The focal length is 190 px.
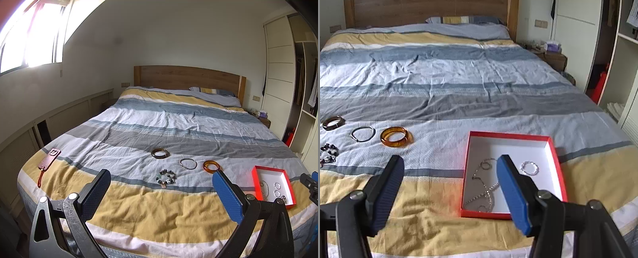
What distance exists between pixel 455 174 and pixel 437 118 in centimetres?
21.5

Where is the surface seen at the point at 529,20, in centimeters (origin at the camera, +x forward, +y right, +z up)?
(180.7, 61.1, 118.0)

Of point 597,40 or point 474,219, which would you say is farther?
point 597,40

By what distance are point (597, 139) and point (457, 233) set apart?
1.584ft

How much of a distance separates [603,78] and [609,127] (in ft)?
3.75

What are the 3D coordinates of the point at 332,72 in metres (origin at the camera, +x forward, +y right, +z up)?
(0.765, -0.798, 0.295)

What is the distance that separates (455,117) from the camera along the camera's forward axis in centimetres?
55.6

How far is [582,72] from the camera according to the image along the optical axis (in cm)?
153.0

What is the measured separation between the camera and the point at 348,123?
46.9 centimetres

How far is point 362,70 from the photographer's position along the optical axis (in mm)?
796

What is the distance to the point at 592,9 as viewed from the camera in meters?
1.17

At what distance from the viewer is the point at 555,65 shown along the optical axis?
1.76 m

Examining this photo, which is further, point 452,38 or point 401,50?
point 452,38

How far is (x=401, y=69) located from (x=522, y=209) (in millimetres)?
931

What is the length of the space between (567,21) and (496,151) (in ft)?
6.08

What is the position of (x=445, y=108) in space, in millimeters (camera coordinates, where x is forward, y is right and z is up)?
(590, -108, 66)

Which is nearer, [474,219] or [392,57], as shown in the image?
[474,219]

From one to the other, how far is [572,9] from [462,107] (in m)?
1.74

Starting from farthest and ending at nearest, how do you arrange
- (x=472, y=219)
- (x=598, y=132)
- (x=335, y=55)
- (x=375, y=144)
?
(x=335, y=55)
(x=598, y=132)
(x=375, y=144)
(x=472, y=219)

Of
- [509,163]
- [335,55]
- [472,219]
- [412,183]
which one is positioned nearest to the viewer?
[509,163]

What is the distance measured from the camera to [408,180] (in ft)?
1.17

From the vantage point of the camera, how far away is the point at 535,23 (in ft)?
6.02

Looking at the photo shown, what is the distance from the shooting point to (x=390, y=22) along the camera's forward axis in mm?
1513
